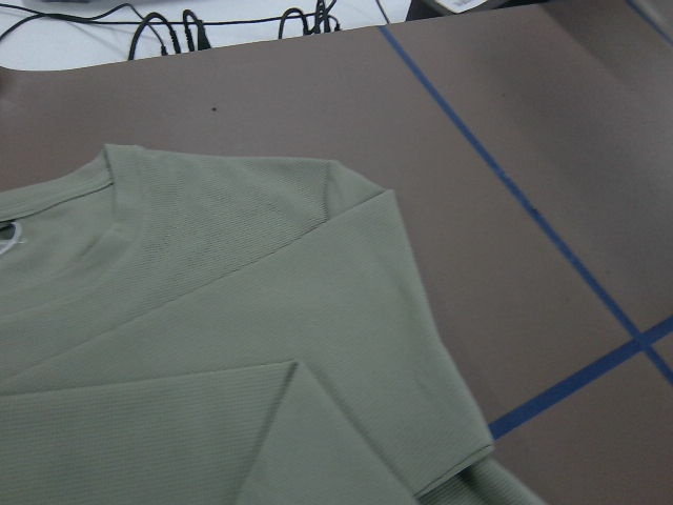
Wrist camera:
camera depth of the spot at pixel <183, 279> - 32.4 centimetres
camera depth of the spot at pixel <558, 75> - 46.3 centimetres
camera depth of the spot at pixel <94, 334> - 30.0 centimetres
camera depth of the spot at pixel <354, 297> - 33.1 centimetres
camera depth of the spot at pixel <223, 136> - 38.3 centimetres
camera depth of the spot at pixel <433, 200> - 37.6 centimetres
